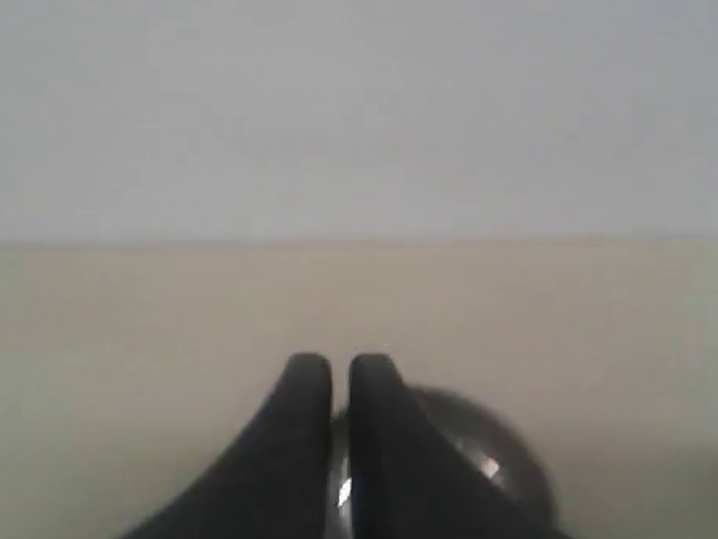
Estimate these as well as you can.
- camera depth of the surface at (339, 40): 52.7 cm.
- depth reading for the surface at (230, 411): 54.4 cm.
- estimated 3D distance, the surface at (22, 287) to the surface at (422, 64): 35.0 cm.
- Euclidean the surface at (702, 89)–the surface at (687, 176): 8.8 cm.
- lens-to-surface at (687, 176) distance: 65.4 cm.
